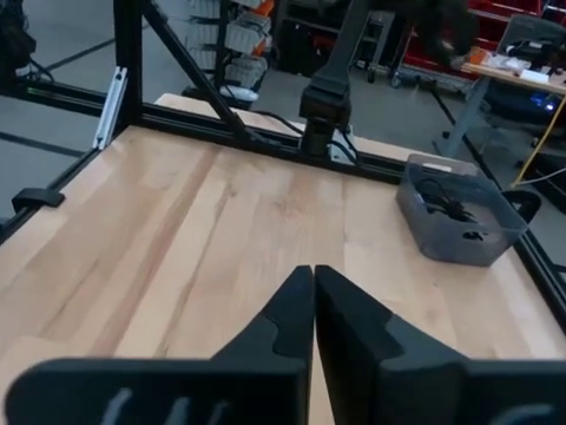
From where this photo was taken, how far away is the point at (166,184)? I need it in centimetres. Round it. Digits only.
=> 58
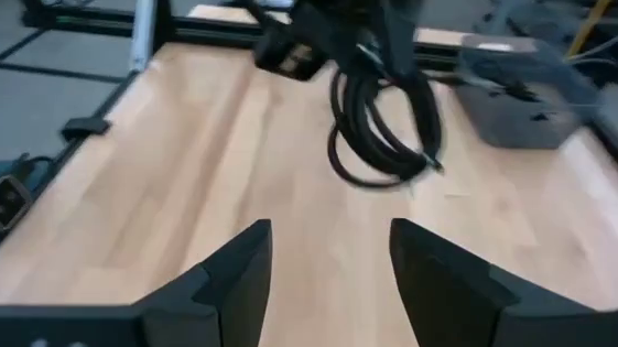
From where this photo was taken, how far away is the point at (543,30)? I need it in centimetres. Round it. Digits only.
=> 276
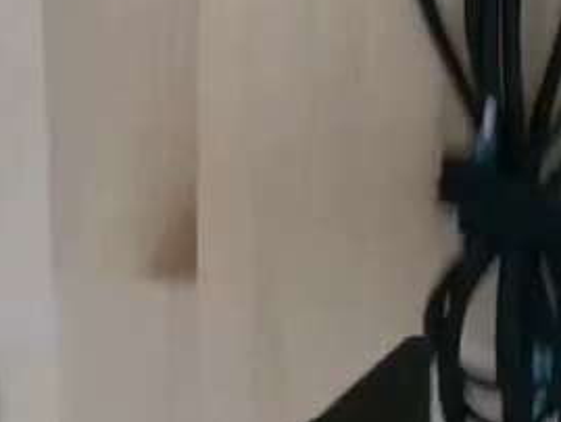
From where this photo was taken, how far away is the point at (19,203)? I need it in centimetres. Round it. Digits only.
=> 22
